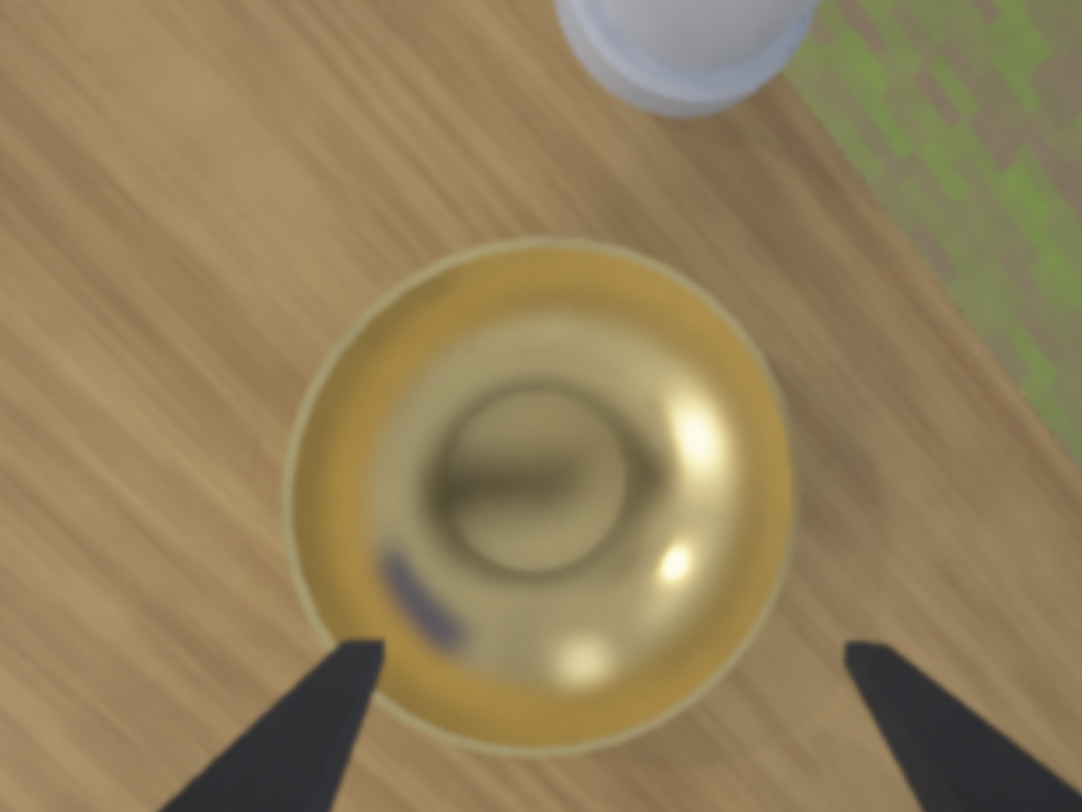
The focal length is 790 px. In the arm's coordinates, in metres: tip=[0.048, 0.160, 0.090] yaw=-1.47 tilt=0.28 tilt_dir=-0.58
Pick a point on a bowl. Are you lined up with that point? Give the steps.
Bowl: pixel (541, 495)
Spot straight below the gripper: (530, 522)
Error right in the picture ≈ 0.004 m
Error up in the picture ≈ 0.010 m
Picture right, in the arm's axes = (cos(yaw), sin(yaw)) = (cos(-1.47), sin(-1.47)) = (0.101, -0.995)
Picture up, in the arm's axes = (-sin(yaw), cos(yaw)) = (0.995, 0.101)
Move = error right * picture right + error up * picture up = 0.004 * (0.101, -0.995) + 0.010 * (0.995, 0.101) = (0.010, -0.003) m
Target = tip + move = (0.048, 0.160) + (0.010, -0.003) = (0.058, 0.157) m
Distance to move = sqrt(0.010^2 + (-0.003)^2) = 0.010 m
Lined up (within 0.02 m)? 0.010 < 0.02, so yes
